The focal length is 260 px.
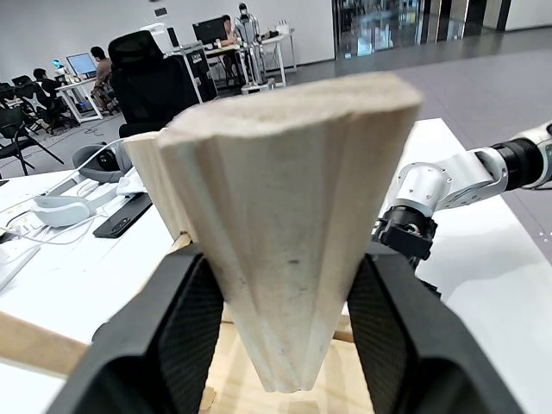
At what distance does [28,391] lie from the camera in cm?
31.3

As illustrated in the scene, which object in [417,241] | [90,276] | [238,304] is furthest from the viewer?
[90,276]

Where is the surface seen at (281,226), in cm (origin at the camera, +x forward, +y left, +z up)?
(6.2, 0.0, 0.0)

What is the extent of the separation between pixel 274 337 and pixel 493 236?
0.386m

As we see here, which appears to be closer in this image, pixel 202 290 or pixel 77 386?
pixel 77 386

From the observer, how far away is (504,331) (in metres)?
0.260

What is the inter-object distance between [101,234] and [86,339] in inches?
10.61

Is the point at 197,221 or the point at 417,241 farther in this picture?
the point at 417,241

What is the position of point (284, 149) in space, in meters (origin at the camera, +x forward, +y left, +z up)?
(0.050, -0.001, 0.015)

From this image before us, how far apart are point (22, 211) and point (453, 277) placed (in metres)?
1.044

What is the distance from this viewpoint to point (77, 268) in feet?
1.608

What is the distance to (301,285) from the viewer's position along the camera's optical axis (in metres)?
0.077

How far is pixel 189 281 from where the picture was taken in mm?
67

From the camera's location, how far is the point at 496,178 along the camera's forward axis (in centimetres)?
28.9

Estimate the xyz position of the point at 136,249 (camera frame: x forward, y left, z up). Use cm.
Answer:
(49.7, 27.5, -4.4)

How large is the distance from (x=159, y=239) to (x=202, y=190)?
0.502 metres

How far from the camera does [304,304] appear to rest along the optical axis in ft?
0.276

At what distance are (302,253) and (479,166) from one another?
319 millimetres

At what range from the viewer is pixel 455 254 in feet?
1.127

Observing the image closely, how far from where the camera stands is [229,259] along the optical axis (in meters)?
0.072

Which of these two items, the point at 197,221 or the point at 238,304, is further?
the point at 238,304

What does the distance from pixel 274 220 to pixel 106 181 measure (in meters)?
0.881

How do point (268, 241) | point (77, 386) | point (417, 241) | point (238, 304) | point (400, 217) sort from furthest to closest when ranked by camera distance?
1. point (400, 217)
2. point (417, 241)
3. point (238, 304)
4. point (268, 241)
5. point (77, 386)
